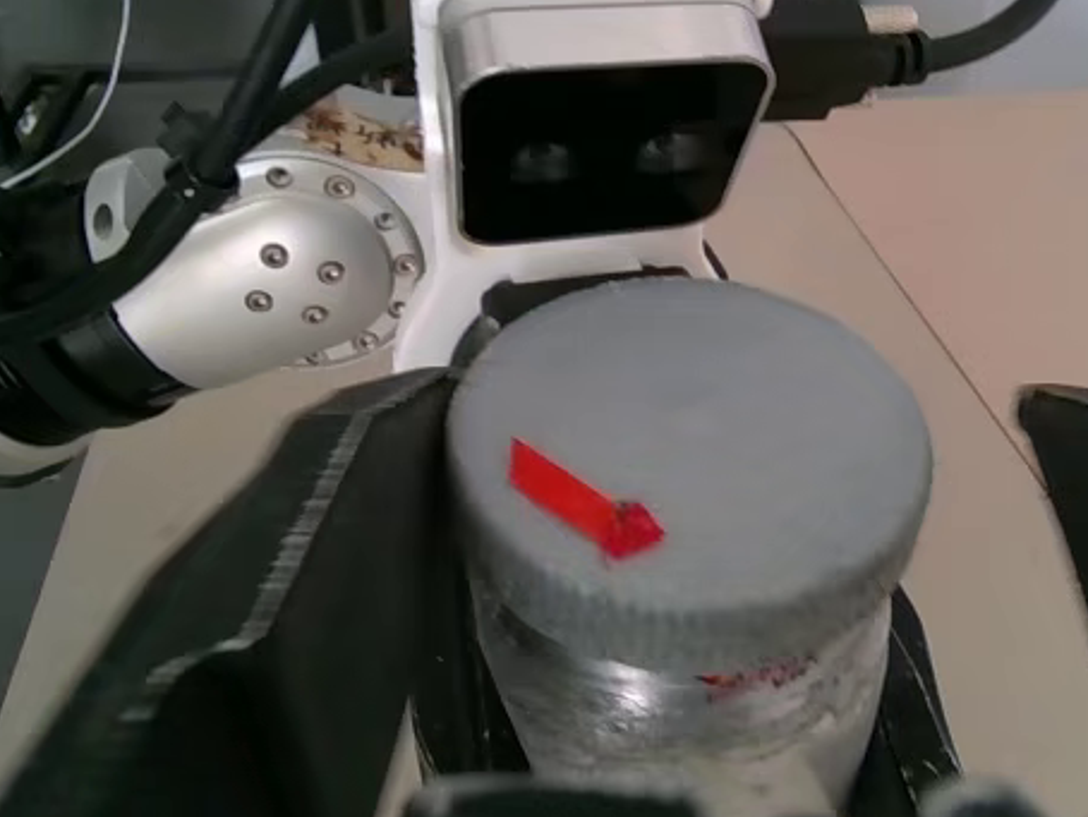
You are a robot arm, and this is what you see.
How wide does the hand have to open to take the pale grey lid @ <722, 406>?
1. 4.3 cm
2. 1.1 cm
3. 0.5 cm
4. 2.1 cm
1. 4.3 cm
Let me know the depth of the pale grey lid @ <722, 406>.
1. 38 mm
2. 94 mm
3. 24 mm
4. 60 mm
2. 94 mm
